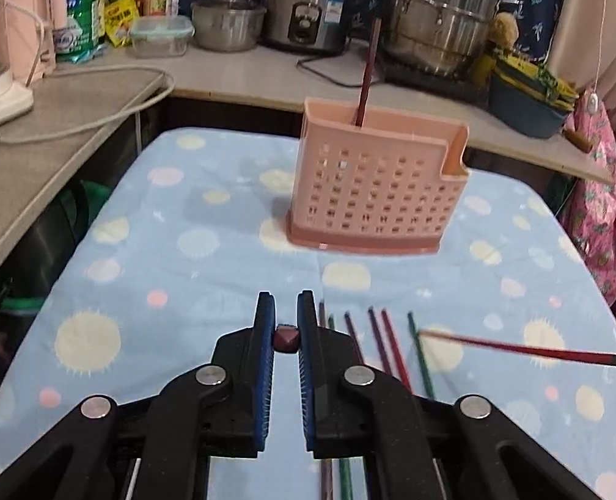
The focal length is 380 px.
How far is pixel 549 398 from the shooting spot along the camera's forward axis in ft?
0.984

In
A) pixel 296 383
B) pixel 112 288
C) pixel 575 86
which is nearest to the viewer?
pixel 296 383

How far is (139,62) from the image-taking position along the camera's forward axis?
0.661m

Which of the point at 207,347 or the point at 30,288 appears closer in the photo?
the point at 207,347

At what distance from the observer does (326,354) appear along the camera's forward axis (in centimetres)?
9.0

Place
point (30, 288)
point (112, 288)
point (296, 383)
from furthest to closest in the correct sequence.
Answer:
point (30, 288), point (112, 288), point (296, 383)

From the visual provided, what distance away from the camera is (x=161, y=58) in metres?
0.692

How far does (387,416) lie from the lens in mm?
66

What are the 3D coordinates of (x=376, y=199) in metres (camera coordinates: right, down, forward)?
(0.069, -0.050, 0.372)

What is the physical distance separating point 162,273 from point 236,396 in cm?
30.0

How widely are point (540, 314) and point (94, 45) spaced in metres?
0.952

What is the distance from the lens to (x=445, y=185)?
0.372 meters

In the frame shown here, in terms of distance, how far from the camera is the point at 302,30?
78.5 cm

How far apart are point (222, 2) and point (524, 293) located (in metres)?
0.845

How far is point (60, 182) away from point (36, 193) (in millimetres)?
38

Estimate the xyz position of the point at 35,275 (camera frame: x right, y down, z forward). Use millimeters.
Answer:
(-437, 55, 492)

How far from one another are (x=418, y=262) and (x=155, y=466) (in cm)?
39.8

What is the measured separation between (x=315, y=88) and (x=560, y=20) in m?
0.900

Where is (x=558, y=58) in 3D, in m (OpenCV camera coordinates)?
(0.827, -0.580, 0.894)

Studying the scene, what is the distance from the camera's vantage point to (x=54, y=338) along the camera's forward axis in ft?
0.879

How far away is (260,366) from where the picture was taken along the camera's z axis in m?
0.085

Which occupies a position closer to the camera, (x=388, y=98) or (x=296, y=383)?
(x=296, y=383)

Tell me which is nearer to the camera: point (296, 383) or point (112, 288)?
point (296, 383)
